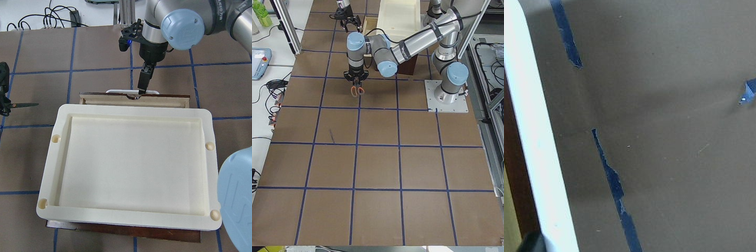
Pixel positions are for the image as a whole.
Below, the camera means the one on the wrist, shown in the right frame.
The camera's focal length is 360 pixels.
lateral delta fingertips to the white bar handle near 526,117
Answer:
My estimate is 0.050 m left.
